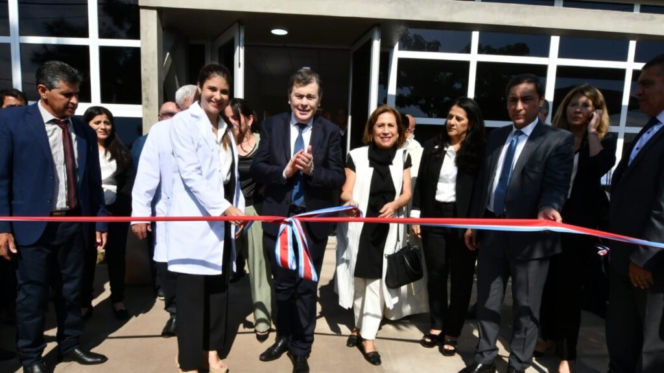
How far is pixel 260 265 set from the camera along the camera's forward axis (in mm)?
3557

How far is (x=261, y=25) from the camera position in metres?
6.19

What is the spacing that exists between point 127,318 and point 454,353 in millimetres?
2988

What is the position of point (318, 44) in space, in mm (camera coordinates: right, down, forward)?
(-242, -2594, 7266)

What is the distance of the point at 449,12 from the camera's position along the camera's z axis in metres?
5.68

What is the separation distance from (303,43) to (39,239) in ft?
18.4

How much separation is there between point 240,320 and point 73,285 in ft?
4.79

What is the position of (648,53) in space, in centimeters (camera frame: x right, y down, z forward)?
(553, -233, 696)

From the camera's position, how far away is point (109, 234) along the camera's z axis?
384 cm

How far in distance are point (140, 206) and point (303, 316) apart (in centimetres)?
145

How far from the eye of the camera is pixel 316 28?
6227 mm

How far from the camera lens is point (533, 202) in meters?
2.66

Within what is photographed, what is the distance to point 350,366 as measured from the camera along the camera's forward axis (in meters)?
3.03

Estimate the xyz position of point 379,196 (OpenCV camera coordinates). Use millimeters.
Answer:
(382, 82, 3242)

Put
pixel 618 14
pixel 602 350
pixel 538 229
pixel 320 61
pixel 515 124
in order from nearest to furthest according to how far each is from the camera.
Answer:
pixel 538 229 → pixel 515 124 → pixel 602 350 → pixel 618 14 → pixel 320 61

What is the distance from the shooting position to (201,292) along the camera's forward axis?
2666 mm

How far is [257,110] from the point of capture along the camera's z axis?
14.5 metres

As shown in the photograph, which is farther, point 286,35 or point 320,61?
point 320,61

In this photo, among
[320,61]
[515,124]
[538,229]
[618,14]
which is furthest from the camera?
[320,61]

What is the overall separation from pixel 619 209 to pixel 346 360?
217 cm

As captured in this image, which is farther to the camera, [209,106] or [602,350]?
[602,350]

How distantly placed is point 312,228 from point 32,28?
6032mm

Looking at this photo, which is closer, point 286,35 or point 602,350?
point 602,350
